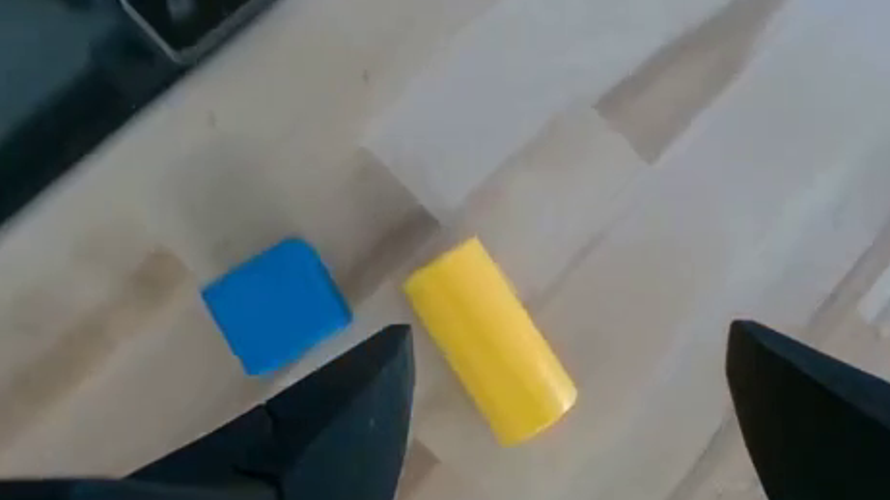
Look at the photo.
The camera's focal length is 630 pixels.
how do i move the hand so it points straight at the yellow cylinder at (508, 367), left/right and up/down
Reply in plain English. The move is 1.3 cm left and 4.6 cm down.
fingers to the blue cube at (277, 304) how far
Reply in plain English. The fingertips are 10.5 cm from the blue cube at (277, 304).
Estimate how far from the lens the yellow cylinder at (508, 367) is. Reply in plain English. I'd say 18.8 cm.
